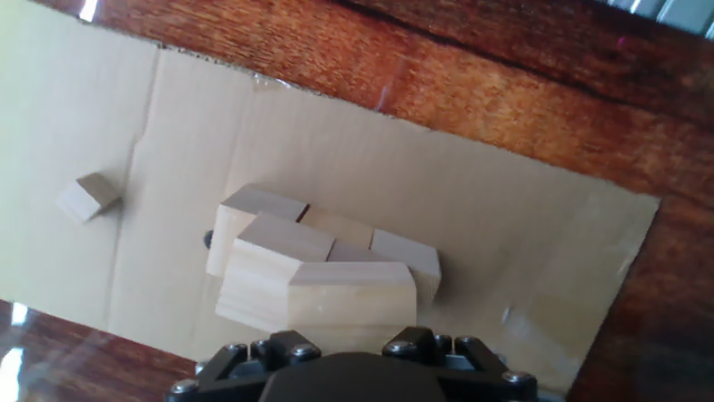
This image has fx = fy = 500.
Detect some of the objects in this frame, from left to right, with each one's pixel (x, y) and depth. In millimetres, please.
- wooden block: [89, 194]; 428 mm
- wooden block: [240, 209]; 387 mm
- wooden block: [263, 259]; 331 mm
- wooden block: [341, 251]; 364 mm
- wooden block: [359, 235]; 414 mm
- wooden block: [422, 260]; 402 mm
- cardboard sheet: [534, 256]; 436 mm

